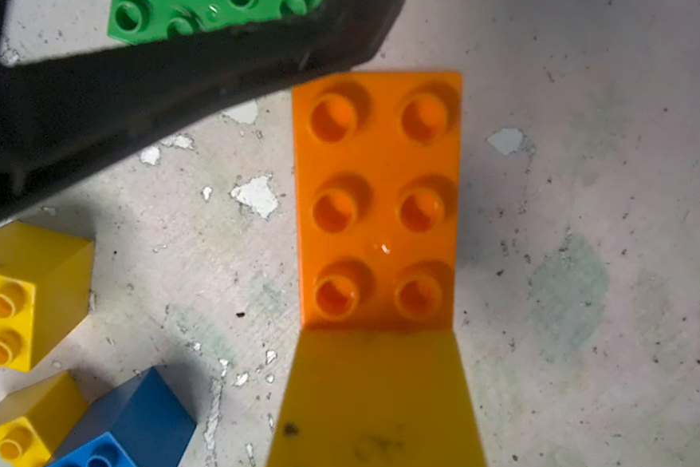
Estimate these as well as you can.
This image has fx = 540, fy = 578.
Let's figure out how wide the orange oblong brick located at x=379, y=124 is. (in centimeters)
3.1 cm.
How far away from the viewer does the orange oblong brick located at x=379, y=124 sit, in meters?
0.102 m.
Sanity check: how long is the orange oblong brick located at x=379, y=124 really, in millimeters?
47 mm.
